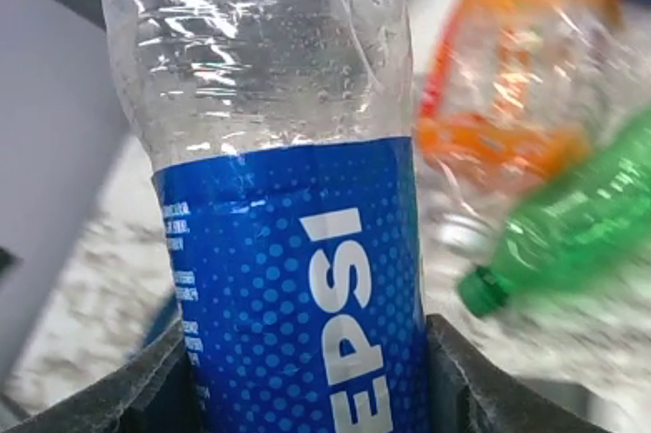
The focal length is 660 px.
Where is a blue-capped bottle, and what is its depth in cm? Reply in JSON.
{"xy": [255, 5], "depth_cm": 10.3}
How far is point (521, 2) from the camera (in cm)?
41.5
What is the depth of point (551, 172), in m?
0.382
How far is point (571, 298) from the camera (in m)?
0.390
